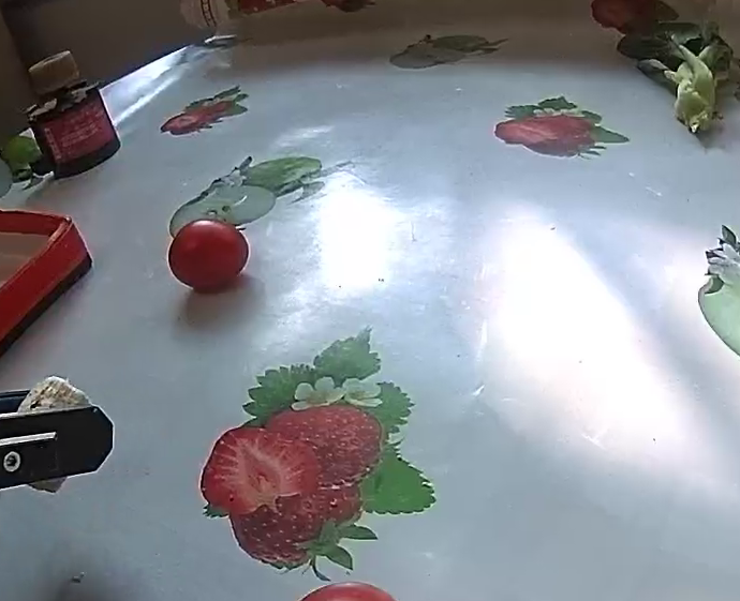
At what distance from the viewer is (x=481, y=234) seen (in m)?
0.288

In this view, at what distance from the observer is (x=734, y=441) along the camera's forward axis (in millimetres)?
180

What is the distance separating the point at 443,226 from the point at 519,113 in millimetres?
142

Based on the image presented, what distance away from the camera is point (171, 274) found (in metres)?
0.307

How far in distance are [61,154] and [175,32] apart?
57.55 inches

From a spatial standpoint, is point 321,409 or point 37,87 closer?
point 321,409

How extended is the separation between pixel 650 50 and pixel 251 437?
41.7 cm

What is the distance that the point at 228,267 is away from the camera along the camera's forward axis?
11.03 inches

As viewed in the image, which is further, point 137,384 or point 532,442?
point 137,384

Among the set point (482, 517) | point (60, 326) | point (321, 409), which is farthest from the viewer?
point (60, 326)

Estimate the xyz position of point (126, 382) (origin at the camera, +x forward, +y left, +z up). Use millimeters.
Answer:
(249, 96, -30)

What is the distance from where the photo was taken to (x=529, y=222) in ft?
0.951

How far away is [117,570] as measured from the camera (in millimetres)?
178

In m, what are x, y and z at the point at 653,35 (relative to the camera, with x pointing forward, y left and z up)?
(0.448, -0.212, 0.214)

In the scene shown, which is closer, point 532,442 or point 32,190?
point 532,442

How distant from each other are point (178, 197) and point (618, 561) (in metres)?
0.312

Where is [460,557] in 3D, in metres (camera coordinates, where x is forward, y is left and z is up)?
(0.165, -0.025, -0.068)

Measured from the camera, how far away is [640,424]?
7.54 inches

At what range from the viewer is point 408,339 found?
0.239m

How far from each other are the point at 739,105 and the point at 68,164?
1.548ft

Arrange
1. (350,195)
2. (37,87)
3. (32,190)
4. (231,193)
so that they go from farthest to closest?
(32,190), (37,87), (231,193), (350,195)

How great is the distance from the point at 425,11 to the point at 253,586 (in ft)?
1.790

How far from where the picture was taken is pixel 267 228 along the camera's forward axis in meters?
0.323
